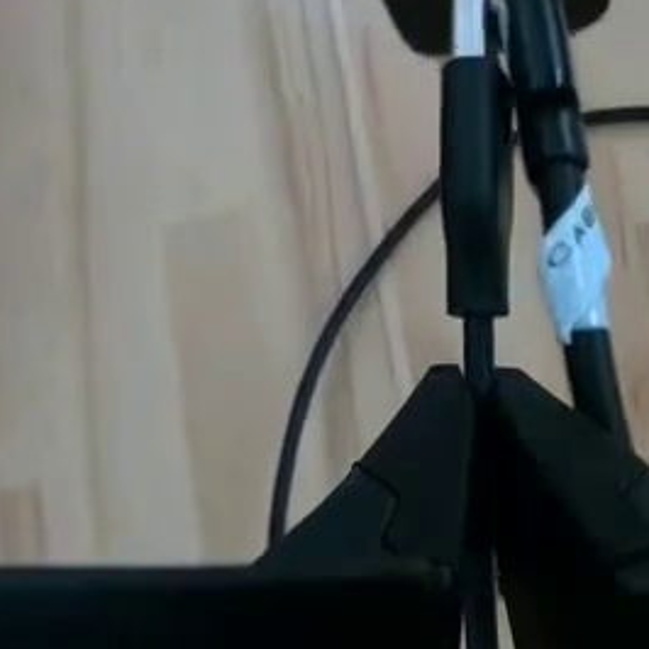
Question: Were the photo reflected across its horizontal midline, where would the white tag at (574, 250) end up, left or right?
Answer: Right.

Question: Should a rope on the white tag at (574, 250) be pulled leftwards to centre it in the frame?
Answer: Yes.

